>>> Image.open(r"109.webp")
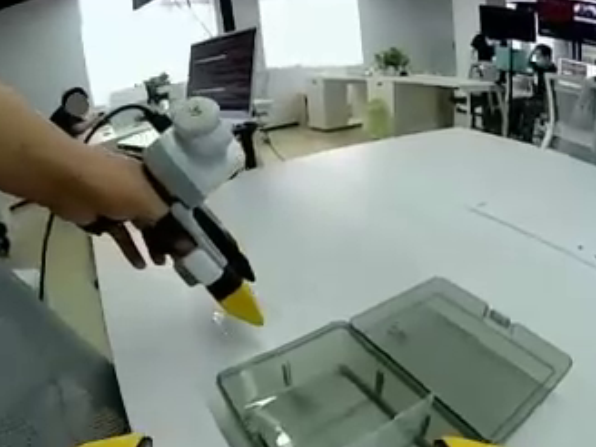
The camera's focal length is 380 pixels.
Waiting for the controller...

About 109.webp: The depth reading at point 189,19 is three hundred ninety-four centimetres.
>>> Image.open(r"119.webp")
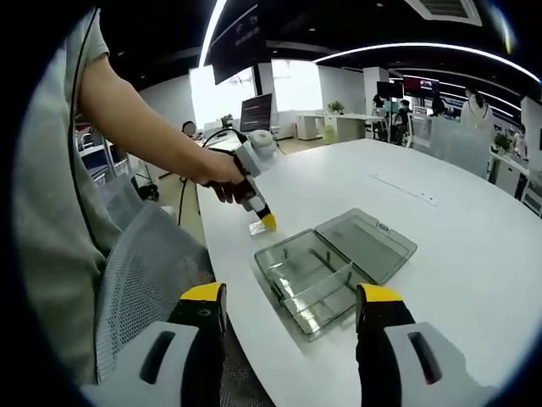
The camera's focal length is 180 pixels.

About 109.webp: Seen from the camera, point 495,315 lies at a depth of thirty-one centimetres.
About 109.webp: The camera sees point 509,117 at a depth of three hundred eighty-one centimetres.
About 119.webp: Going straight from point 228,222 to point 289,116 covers four hundred ninety-one centimetres.
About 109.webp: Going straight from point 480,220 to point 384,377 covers thirty-nine centimetres.
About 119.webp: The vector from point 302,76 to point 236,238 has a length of five hundred fifty centimetres.
